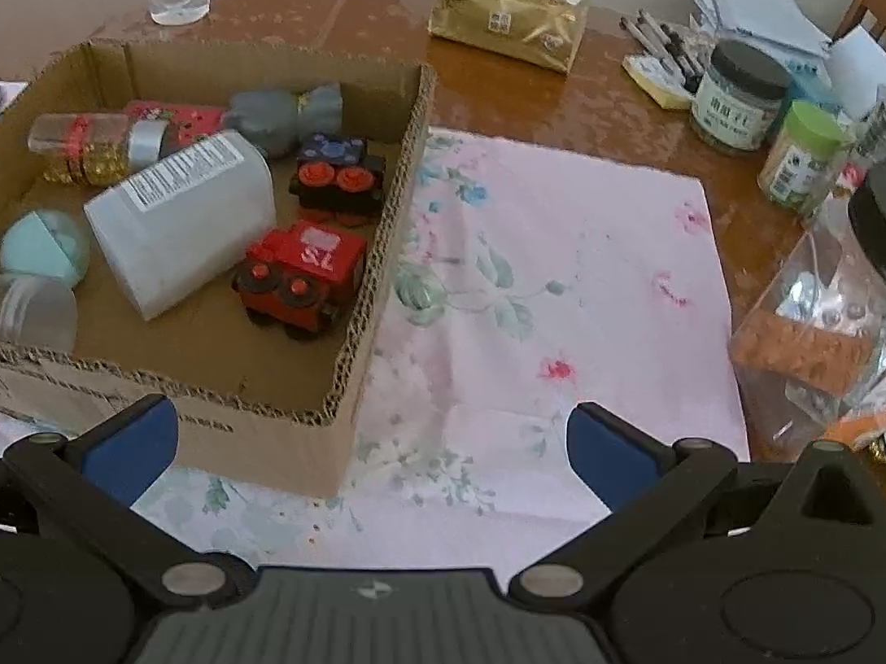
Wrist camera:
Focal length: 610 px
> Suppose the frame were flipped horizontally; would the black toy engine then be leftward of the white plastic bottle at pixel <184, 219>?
Yes.
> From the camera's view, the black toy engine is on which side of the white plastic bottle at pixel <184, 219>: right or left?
Right.
